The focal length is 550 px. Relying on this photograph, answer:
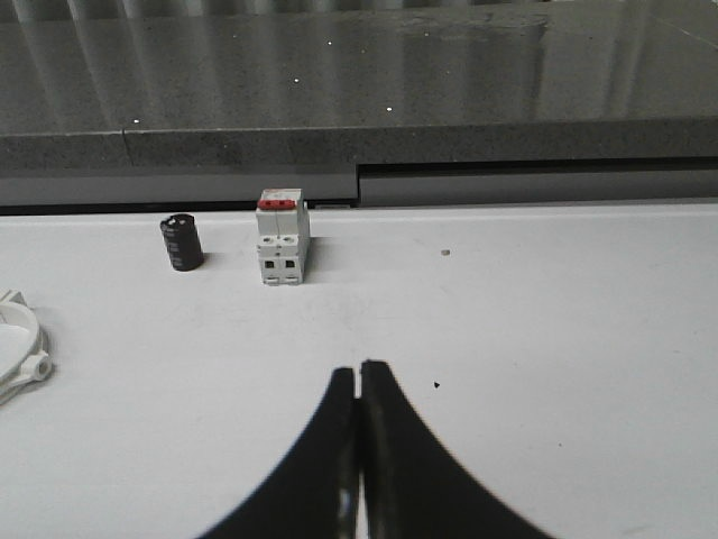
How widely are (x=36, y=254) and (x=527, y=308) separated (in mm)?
467

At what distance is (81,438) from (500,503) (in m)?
0.361

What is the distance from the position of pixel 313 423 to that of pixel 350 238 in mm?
463

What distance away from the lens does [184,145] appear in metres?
0.552

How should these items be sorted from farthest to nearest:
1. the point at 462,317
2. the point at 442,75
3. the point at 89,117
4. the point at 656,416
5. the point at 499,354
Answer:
the point at 442,75 > the point at 89,117 > the point at 462,317 > the point at 499,354 > the point at 656,416

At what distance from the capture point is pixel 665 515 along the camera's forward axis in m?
0.296

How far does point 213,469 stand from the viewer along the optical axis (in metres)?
0.334

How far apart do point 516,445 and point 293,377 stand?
0.156 metres

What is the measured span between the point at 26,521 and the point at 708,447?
1.299 ft

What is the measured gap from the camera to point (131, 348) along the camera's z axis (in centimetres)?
42.8

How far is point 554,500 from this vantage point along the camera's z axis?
307 mm

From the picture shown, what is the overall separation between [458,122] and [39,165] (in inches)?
16.65

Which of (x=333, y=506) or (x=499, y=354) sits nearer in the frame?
(x=333, y=506)

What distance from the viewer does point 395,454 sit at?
0.260ft

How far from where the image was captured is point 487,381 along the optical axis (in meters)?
0.382

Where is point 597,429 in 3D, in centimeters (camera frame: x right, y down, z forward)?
(15.0, 10.7, 34.6)

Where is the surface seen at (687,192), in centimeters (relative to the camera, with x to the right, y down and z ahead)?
(34.8, -6.7, 58.5)

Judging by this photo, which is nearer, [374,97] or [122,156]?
[122,156]

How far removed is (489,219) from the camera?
56.6 cm

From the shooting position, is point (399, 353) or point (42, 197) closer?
point (399, 353)

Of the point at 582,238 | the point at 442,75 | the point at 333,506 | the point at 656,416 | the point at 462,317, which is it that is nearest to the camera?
the point at 333,506

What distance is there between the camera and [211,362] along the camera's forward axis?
1.350ft

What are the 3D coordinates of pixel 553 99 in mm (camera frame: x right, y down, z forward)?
(207, -164, 581)
